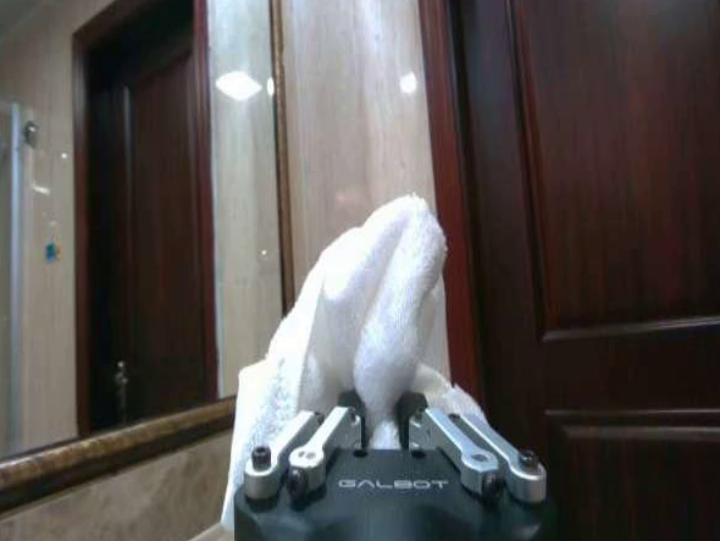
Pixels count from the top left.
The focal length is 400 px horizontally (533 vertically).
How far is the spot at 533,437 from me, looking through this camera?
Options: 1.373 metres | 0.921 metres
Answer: 0.921 metres
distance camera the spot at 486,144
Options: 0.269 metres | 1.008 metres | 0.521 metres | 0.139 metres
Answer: 1.008 metres
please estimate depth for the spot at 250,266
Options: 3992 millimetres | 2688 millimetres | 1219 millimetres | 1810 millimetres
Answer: 1219 millimetres
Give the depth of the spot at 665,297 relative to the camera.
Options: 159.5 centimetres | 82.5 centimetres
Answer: 82.5 centimetres
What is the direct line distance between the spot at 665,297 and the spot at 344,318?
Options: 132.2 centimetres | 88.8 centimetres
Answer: 88.8 centimetres
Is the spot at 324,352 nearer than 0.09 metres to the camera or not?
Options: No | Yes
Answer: No
